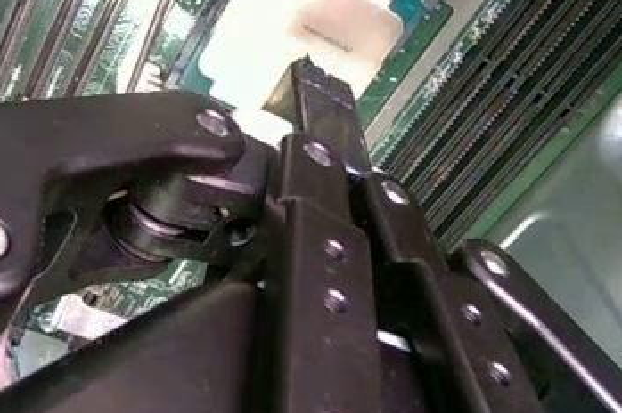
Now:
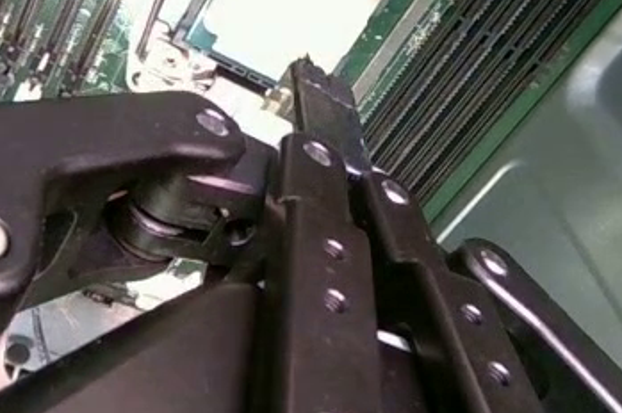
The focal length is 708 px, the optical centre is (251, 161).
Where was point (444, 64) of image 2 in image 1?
[465, 109]
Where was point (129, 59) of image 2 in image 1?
hidden
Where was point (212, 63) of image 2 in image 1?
hidden
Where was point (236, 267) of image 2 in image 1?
on the gripper
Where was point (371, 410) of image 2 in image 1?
on the gripper
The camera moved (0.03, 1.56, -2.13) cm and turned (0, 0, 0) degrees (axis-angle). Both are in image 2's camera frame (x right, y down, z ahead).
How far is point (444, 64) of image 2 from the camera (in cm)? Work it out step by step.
Same point in image 1: (465, 109)
Lens distortion: small
With the camera's turn undone = (465, 109) rotated by (0, 0, 0) degrees = (465, 109)
Disparity in y = 109 - 64 = 45 px
Pixels from centre = 109 - 161 = -52 px
Depth = (focal length * move down - pixels from centre * move ahead) / disparity = (708 * 1.56 - (-52) * (-2.13)) / 45 = (1104.48 - 110.76) / 45 = 993.72 / 45 = 22.1 cm
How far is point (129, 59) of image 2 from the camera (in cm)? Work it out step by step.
Same point in image 1: hidden, so can't triangulate
Depth by eye ≈ 22.0 cm
